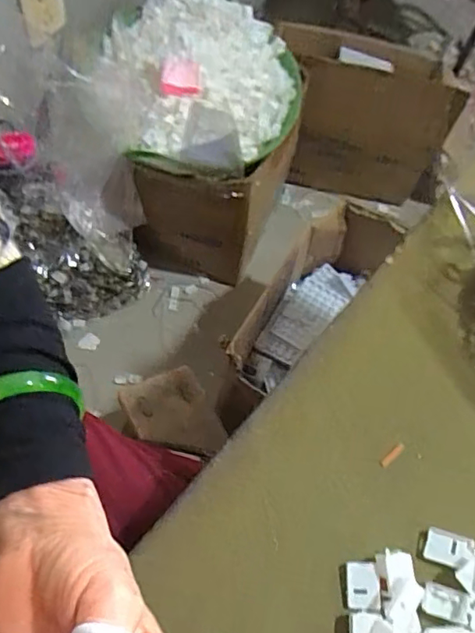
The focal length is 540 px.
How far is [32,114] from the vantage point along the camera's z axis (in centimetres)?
98.5

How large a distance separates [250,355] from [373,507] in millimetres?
648

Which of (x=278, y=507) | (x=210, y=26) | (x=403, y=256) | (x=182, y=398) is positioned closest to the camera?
(x=278, y=507)

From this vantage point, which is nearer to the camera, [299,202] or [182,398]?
[182,398]

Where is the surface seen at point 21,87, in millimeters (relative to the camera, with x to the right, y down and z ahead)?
(-360, -357, 963)

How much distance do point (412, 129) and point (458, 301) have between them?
0.916 m

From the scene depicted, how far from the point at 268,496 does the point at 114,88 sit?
2.939 ft

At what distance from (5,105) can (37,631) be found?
0.961m

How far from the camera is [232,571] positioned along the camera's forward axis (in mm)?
302

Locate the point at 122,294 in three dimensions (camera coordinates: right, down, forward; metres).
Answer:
(-0.244, -0.031, 1.140)

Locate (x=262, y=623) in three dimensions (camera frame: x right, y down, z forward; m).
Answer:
(0.015, 0.182, 0.289)

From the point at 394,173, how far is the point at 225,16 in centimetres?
49.9

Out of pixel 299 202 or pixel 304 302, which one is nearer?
pixel 304 302

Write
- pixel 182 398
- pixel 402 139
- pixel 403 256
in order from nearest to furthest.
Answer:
pixel 403 256
pixel 182 398
pixel 402 139

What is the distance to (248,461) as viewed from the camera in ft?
1.094

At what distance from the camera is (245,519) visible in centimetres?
31.8

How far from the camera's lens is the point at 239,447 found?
1.102 feet

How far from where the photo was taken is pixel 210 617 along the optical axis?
286 mm

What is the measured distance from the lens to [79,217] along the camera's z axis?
3.228 ft

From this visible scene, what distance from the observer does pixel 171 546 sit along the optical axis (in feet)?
0.987

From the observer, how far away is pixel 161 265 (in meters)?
1.250

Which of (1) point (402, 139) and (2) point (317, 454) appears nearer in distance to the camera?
(2) point (317, 454)

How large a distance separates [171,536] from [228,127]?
2.515ft
